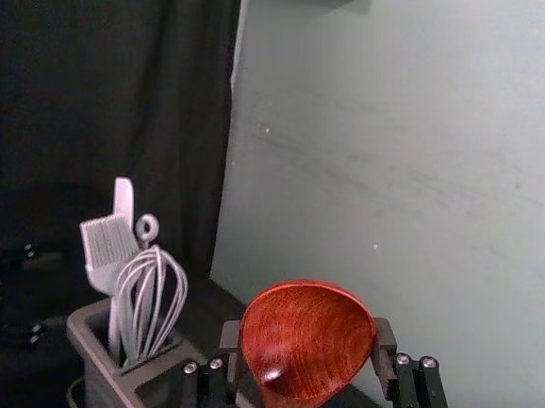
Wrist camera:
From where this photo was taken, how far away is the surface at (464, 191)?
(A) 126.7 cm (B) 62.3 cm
(B) 62.3 cm
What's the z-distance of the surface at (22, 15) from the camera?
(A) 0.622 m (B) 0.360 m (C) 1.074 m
(A) 0.622 m
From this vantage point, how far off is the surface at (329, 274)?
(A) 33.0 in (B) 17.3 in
(A) 33.0 in
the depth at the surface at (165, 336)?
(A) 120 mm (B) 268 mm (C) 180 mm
(B) 268 mm
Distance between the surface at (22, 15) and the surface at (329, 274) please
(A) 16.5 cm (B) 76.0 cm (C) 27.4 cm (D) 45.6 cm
(B) 76.0 cm
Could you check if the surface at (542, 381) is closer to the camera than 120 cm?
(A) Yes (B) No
(A) Yes
